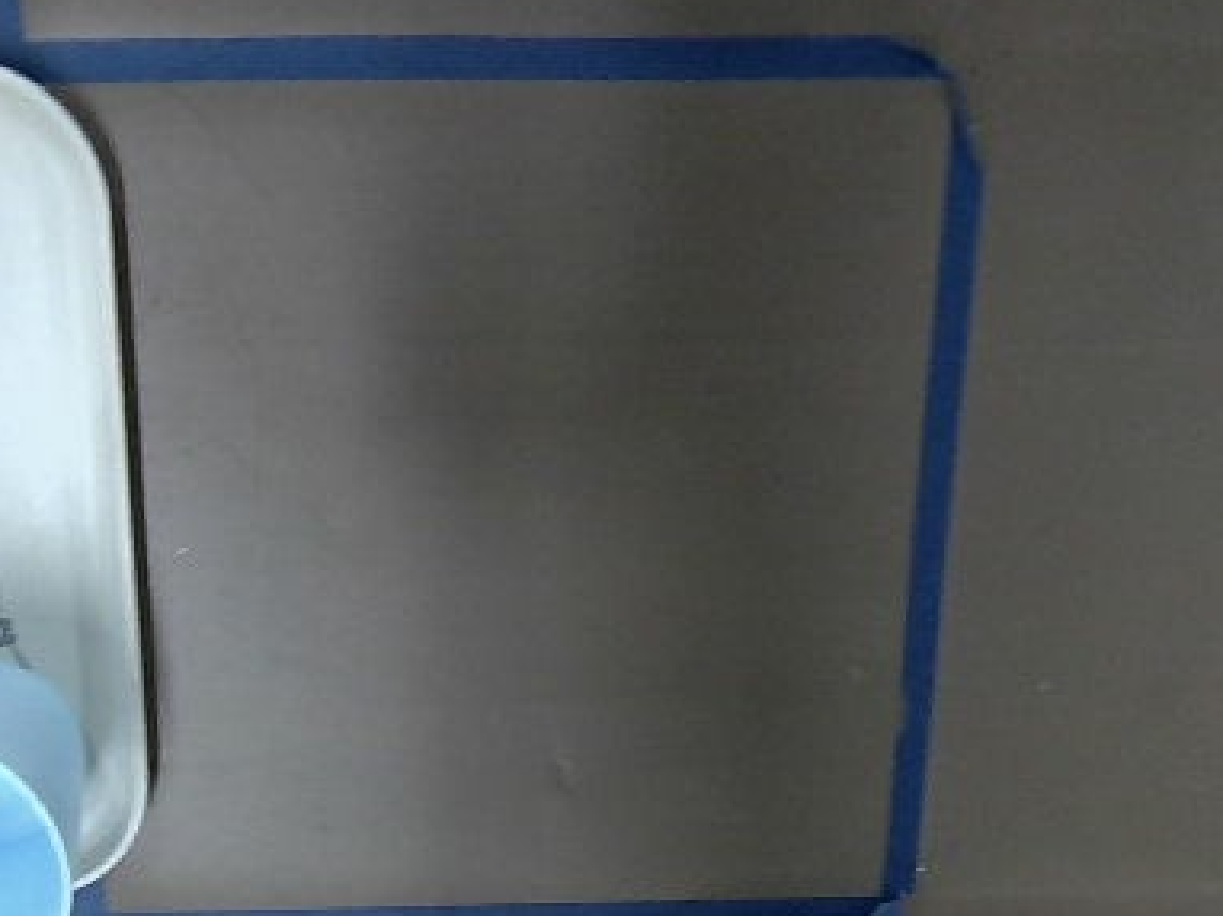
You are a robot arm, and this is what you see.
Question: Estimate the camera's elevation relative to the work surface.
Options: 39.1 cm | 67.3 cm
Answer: 39.1 cm

